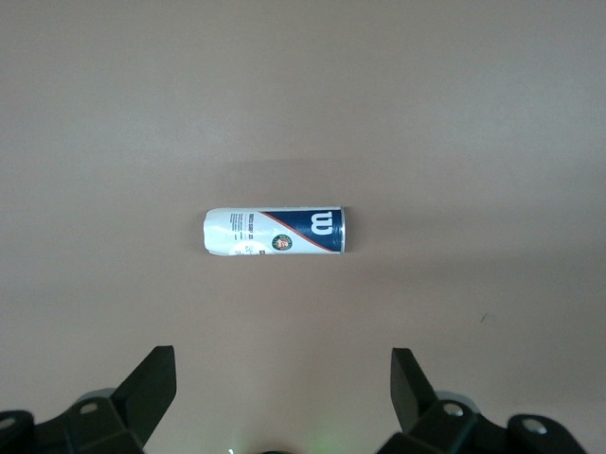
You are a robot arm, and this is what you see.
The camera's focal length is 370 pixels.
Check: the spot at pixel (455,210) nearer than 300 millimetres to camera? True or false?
False
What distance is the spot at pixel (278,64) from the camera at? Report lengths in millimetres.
575 millimetres
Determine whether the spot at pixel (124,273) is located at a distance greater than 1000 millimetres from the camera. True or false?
False
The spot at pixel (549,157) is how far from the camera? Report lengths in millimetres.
605 millimetres
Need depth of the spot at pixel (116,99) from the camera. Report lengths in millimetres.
579 millimetres
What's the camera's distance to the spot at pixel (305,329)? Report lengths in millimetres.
649 millimetres
